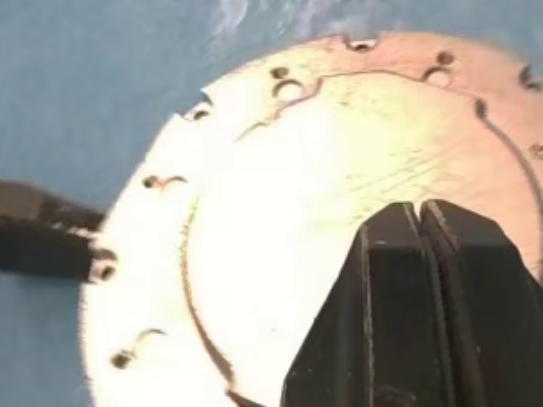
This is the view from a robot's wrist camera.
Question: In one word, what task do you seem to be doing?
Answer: Manipulation

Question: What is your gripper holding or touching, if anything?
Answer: Possibly the round metallic disc; contact is unclear

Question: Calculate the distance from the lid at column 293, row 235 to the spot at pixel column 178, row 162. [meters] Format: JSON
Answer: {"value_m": 0.032}

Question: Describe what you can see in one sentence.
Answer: A round, pale metallic disc with holes and notches around its rim sits against a blue surface, with a black gripper jaw in front of it and another dark object at the left edge.

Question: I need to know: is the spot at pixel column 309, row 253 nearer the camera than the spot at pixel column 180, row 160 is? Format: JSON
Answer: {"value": true}

